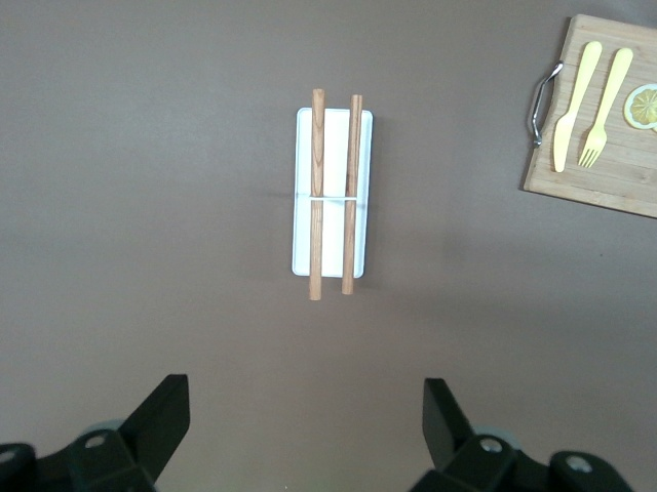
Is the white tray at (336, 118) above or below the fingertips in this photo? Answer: Above
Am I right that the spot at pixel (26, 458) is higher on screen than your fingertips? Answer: No
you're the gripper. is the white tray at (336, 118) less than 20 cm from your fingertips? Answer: No
